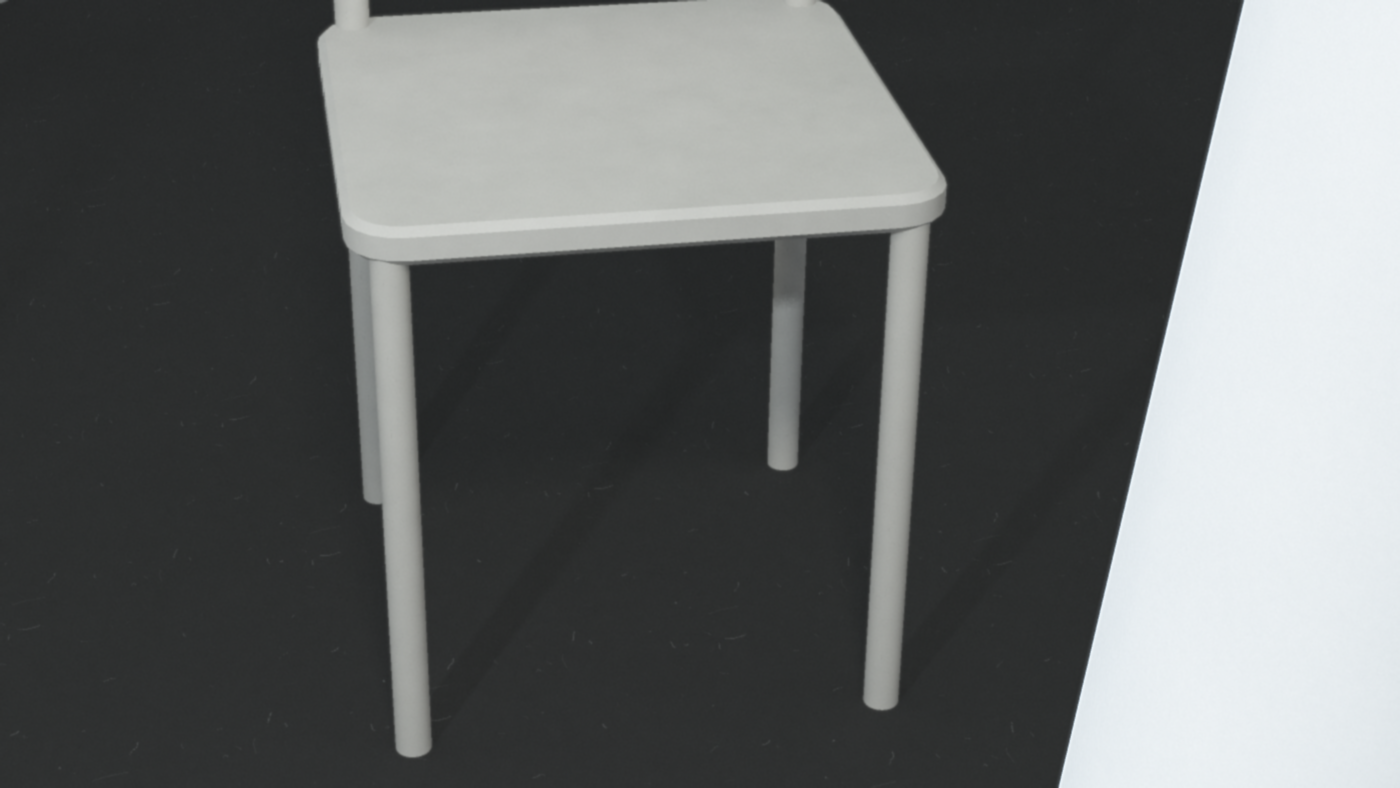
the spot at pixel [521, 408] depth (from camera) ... 2.43 metres
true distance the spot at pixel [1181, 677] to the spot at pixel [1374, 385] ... 0.04 metres
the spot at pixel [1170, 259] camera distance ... 2.74 metres
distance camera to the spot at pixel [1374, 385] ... 0.21 metres
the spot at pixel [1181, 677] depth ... 0.23 metres
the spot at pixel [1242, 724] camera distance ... 0.23 metres
